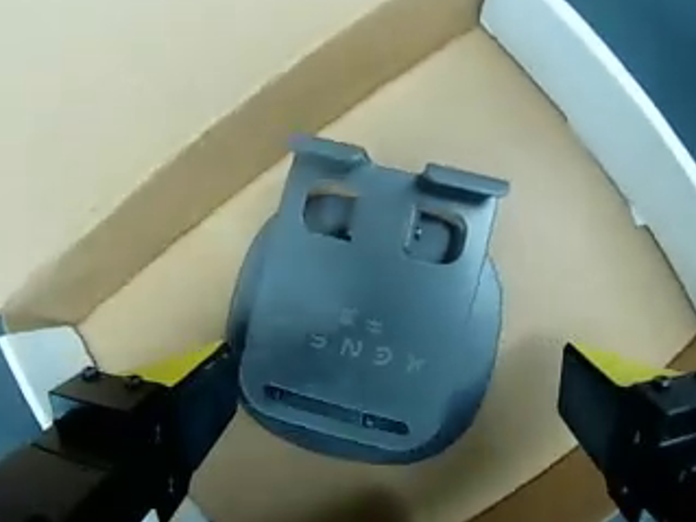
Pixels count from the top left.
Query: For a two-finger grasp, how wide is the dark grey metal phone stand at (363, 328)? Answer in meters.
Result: 0.086 meters.
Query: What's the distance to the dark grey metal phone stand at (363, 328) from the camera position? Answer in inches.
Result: 5.0 inches.
